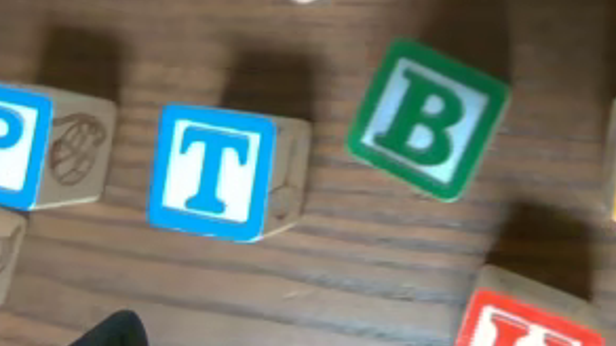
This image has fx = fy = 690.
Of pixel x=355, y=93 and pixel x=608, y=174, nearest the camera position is pixel x=608, y=174.
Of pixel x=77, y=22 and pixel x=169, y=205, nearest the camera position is pixel x=169, y=205.
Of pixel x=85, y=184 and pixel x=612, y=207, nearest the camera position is pixel x=612, y=207.
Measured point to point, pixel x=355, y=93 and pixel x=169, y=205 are 6 cm apart.
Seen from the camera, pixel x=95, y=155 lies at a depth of 21 cm.
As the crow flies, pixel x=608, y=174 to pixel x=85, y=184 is 14 cm.
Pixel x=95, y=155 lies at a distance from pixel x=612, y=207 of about 14 cm.
